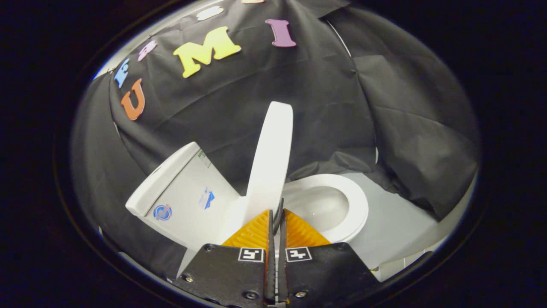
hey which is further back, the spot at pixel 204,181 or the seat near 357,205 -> Looking at the spot at pixel 204,181 and the seat near 357,205, the one further back is the spot at pixel 204,181.
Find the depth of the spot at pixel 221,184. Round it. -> From the lens, the spot at pixel 221,184 is about 50 centimetres away.
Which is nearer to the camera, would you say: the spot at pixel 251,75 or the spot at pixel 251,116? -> Of the spot at pixel 251,75 and the spot at pixel 251,116, the one in front from the camera's view is the spot at pixel 251,75.
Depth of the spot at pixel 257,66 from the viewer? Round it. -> The spot at pixel 257,66 appears at a camera distance of 65 centimetres.
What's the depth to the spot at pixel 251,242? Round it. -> From the lens, the spot at pixel 251,242 is about 8 centimetres away.
